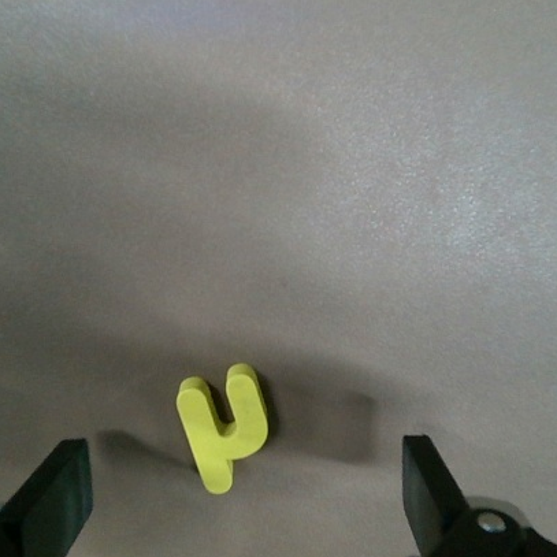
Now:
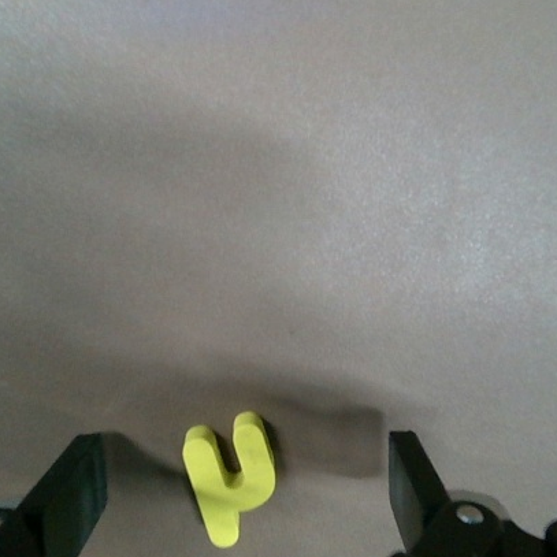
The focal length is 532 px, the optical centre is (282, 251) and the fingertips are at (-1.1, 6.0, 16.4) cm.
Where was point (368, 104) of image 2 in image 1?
[361, 54]
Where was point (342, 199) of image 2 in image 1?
[334, 150]
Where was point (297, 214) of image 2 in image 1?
[289, 167]
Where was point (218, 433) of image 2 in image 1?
[211, 385]
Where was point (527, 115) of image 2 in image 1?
[522, 65]
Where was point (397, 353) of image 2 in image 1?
[389, 307]
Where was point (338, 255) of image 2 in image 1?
[330, 207]
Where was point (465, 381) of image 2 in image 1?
[457, 335]
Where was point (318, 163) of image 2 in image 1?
[310, 115]
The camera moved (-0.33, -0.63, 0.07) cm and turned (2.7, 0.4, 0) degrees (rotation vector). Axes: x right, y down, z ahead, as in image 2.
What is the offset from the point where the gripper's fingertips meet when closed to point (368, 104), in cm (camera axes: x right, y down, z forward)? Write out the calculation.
Same point in image 1: (361, 54)
Lens distortion: small
Without the rotation = (361, 54) rotated by (-2.7, -0.4, 0) degrees = (356, 82)
Parallax in y = 82 − 104 = -22 px
Pixels from centre = 82 − 251 = -169 px
Depth = (focal length × move down − pixels from centre × move ahead) / parallax = (532 × (-0.63) − (-169) × 0.07) / (-22) = (-335.16 − (-11.83)) / (-22) = -323.33 / (-22) = 14.7 cm
Right of the camera = (x − centre x) × depth / focal length = (368 − 282) × 14.7 / 532 = 2.4 cm
Down from the camera = (y − centre y) × depth / focal length = (104 − 251) × 14.7 / 532 = -4.1 cm
Offset = (right, down, depth) − fingertips = (2.4, -4.1, 14.7) − (-1.1, 6.0, 16.4) = (3.5, -10.1, -1.7) cm
Between the fingers? no
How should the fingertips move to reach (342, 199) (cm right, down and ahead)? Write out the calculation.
Same point in image 1: (334, 150)
Lens distortion: small
Without the rotation = (334, 150) rotated by (-2.7, -0.4, 0) degrees = (330, 176)
Parallax in y = 176 − 199 = -23 px
Pixels from centre = 176 − 251 = -75 px
Depth = (focal length × move down − pixels from centre × move ahead) / parallax = (532 × (-0.63) − (-75) × 0.07) / (-23) = (-335.16 − (-5.25)) / (-23) = -329.91 / (-23) = 14.3 cm
Right of the camera = (x − centre x) × depth / focal length = (342 − 282) × 14.3 / 532 = 1.6 cm
Down from the camera = (y − centre y) × depth / focal length = (199 − 251) × 14.3 / 532 = -1.4 cm
Offset = (right, down, depth) − fingertips = (1.6, -1.4, 14.3) − (-1.1, 6.0, 16.4) = (2.7, -7.4, -2.1) cm
Between the fingers? no
